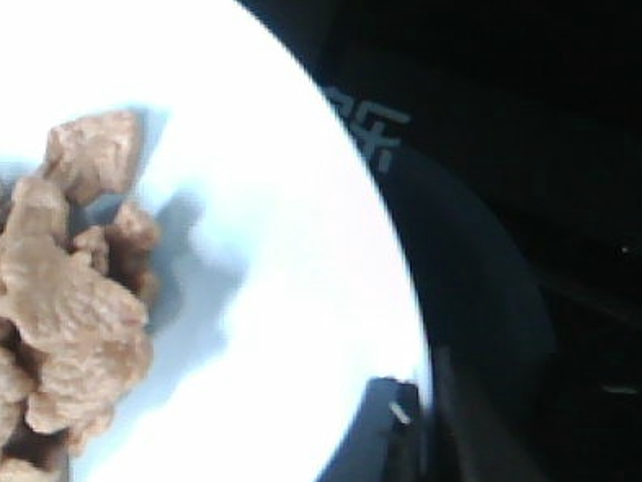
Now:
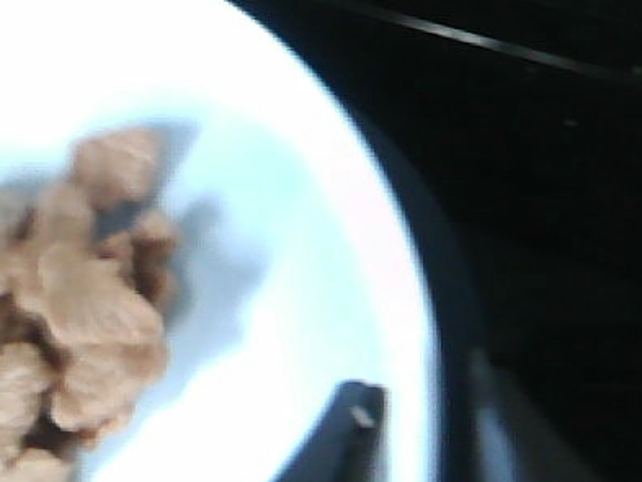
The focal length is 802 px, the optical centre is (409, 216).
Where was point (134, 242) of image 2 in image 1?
moved
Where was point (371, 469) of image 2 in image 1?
on the gripper
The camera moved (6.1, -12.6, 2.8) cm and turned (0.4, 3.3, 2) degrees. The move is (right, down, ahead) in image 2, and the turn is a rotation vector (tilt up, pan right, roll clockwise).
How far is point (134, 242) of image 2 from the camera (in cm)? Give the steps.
Same point in image 1: it moved, so can't triangulate
Depth by eye: about 15.4 cm
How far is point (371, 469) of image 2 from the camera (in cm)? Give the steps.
Same point in image 1: it moves with the camera, so can't triangulate
Depth by eye: about 9.4 cm
